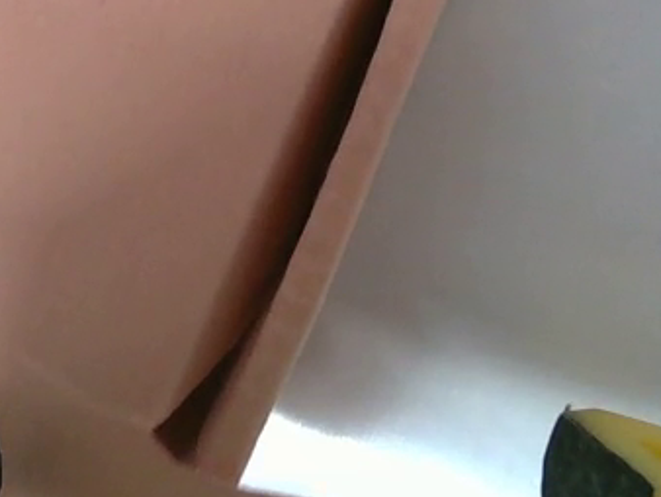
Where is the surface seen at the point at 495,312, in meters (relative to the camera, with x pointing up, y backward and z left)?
(-0.010, -0.130, -0.027)

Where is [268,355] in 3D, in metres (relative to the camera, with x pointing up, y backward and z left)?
(-0.012, -0.089, 0.007)

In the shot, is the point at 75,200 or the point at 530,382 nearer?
the point at 75,200

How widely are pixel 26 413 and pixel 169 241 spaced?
30 millimetres

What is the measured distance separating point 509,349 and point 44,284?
0.246 ft

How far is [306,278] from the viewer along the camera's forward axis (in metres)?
0.088

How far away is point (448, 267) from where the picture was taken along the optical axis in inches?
5.11

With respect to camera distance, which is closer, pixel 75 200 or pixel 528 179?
pixel 75 200

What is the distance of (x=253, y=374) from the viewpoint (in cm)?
8.9

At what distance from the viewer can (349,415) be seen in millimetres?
138

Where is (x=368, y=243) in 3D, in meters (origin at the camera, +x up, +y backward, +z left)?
(0.001, -0.132, -0.006)

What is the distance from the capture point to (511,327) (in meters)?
0.130

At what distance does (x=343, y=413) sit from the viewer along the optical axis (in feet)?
0.454

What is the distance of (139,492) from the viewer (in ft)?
0.309

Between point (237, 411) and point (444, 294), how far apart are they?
5.1 cm

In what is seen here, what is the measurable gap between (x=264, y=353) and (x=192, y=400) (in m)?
0.011

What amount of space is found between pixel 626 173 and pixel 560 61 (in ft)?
0.065

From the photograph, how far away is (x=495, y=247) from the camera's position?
12.8 centimetres

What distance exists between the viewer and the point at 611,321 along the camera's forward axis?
0.416 feet
